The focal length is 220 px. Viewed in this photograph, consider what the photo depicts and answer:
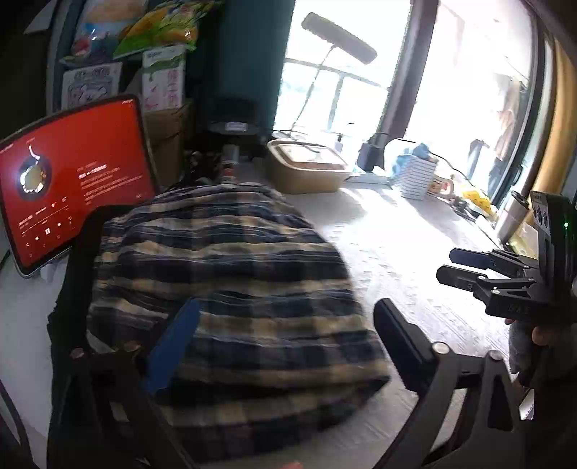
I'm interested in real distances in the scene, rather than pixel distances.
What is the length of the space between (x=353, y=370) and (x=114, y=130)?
0.354 meters

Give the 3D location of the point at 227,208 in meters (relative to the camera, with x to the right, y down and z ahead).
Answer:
(-0.053, -0.027, 0.197)

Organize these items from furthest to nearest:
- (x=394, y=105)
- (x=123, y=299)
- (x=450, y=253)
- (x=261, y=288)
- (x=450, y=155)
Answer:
(x=450, y=155)
(x=394, y=105)
(x=450, y=253)
(x=261, y=288)
(x=123, y=299)

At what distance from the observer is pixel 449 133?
5.220 ft

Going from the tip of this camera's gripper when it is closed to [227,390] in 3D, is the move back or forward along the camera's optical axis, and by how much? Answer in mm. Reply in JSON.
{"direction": "back", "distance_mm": 36}

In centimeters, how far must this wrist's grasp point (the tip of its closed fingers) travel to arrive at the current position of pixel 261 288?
2.9

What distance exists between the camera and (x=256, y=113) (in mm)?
377

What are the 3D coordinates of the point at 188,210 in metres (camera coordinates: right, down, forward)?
(-0.086, -0.025, 0.183)

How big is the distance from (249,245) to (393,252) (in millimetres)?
236

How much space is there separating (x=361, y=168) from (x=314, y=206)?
0.223m

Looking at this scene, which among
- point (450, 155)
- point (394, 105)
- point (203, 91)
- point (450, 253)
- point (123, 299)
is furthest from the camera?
point (450, 155)

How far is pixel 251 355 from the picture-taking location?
0.111m

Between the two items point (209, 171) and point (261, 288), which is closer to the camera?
point (261, 288)

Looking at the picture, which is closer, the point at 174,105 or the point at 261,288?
the point at 261,288

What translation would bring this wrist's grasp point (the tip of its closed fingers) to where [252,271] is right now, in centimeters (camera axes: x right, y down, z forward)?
(-2.3, -1.1, 2.6)

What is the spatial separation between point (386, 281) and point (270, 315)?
0.183 metres

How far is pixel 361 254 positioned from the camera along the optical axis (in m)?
0.289

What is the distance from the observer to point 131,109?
8.09 inches

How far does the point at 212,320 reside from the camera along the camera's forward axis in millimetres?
120

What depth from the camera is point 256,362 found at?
10.8cm

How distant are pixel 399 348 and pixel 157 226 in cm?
18.4

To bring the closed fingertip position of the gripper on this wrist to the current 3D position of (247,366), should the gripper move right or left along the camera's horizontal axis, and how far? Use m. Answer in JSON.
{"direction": "left", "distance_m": 0.020}

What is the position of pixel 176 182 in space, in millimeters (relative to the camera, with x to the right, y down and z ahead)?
(-165, -85, 301)

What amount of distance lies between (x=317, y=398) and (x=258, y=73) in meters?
0.457

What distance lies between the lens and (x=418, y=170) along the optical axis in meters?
0.445

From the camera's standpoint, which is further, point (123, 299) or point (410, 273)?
point (410, 273)

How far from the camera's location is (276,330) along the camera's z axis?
0.131m
